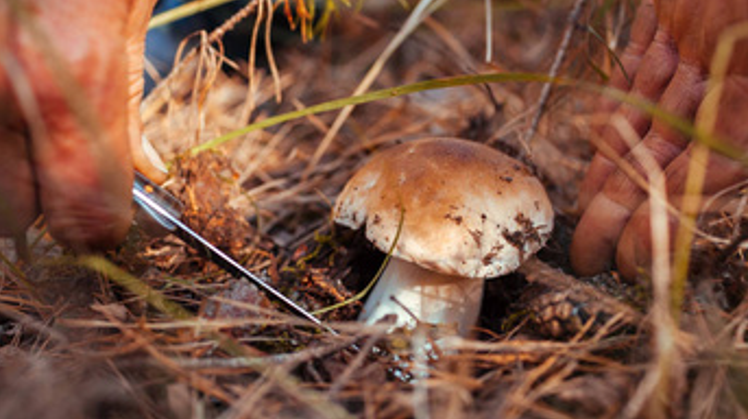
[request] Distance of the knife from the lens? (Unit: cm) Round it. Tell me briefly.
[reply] It's 20 centimeters away.
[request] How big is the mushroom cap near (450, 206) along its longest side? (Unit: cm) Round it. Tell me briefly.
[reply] I'd put the mushroom cap near (450, 206) at 6 centimeters.
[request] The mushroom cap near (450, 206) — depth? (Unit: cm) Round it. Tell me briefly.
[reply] That's 19 centimeters.
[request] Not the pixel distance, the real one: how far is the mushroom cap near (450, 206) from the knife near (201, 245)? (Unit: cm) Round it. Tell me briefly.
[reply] Estimated: 7 centimeters.
